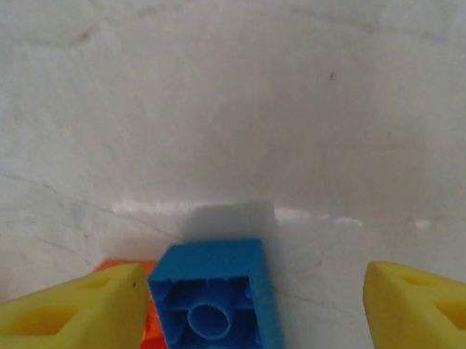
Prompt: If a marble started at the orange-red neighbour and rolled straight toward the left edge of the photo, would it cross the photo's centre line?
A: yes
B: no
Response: B

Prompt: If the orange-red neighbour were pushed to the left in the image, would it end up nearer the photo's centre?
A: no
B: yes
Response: A

